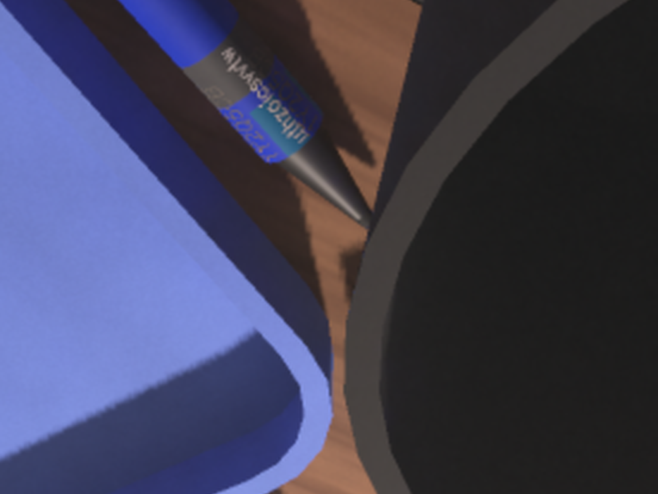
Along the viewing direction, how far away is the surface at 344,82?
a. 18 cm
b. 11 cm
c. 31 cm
a
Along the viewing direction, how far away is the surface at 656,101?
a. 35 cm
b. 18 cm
b
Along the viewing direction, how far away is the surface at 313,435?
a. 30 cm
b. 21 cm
b
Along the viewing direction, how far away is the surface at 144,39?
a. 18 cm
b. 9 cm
a
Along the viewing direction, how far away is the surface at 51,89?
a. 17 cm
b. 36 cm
a
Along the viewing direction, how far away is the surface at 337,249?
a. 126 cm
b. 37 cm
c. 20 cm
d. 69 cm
c
